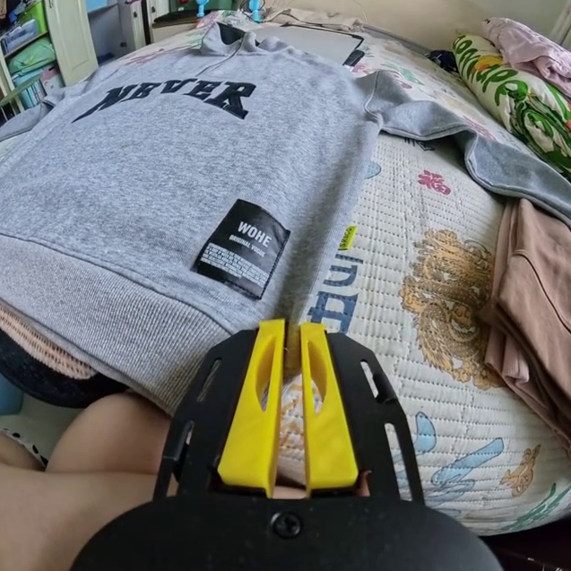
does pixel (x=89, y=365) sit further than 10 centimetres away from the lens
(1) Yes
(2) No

1

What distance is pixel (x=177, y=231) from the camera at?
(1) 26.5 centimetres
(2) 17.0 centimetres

1

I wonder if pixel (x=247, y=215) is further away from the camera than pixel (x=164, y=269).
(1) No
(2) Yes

2

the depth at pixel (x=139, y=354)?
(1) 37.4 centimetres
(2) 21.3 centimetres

2

